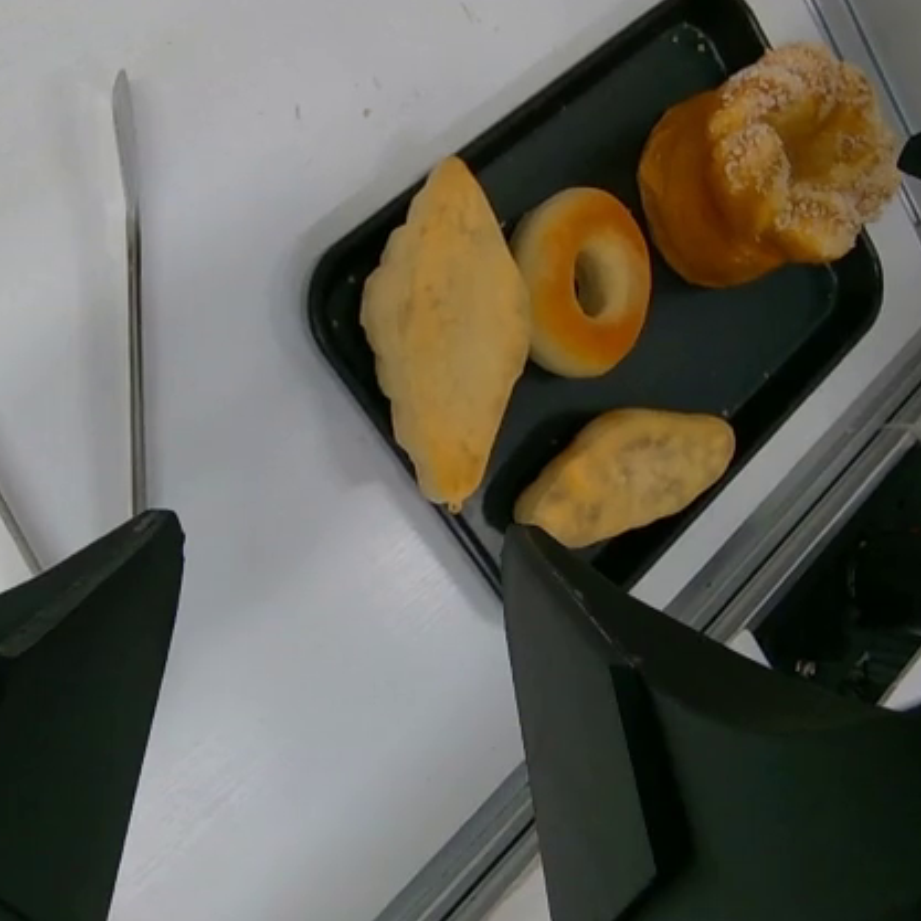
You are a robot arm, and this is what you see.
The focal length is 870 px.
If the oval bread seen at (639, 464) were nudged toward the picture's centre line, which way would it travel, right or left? left
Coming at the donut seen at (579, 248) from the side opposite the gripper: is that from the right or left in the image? right
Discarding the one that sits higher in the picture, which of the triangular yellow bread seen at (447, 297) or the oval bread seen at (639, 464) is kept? the oval bread
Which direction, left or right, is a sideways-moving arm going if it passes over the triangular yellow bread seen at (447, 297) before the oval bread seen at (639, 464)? right
